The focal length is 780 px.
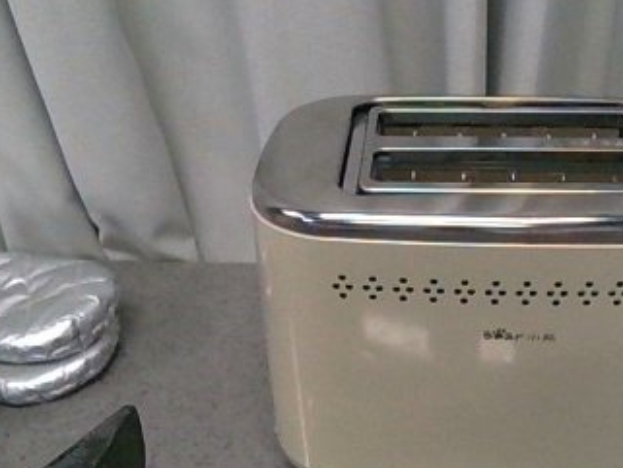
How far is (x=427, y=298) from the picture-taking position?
0.335 m

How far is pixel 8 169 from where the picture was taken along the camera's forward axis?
0.618 metres

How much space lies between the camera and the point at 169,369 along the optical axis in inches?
20.77

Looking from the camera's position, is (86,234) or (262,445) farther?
(86,234)

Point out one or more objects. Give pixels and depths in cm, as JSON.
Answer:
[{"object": "toaster", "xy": [519, 340], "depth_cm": 34.1}]

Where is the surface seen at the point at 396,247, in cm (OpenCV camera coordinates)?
(3.6, 0.6, 32.6)

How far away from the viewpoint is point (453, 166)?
0.383 m

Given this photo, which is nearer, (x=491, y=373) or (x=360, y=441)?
(x=491, y=373)

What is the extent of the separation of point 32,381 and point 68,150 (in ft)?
0.595

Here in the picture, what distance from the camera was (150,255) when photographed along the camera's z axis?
0.646 m

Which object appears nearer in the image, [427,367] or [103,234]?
[427,367]

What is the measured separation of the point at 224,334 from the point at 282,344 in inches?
7.34

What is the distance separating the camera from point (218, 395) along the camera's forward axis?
1.641 feet

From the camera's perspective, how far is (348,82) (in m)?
0.552

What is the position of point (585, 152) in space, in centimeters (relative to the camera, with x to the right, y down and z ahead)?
(13.6, -4.1, 37.4)

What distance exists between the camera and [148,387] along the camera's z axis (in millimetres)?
513

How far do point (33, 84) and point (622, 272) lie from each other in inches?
17.34

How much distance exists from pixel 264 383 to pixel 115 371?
0.338ft
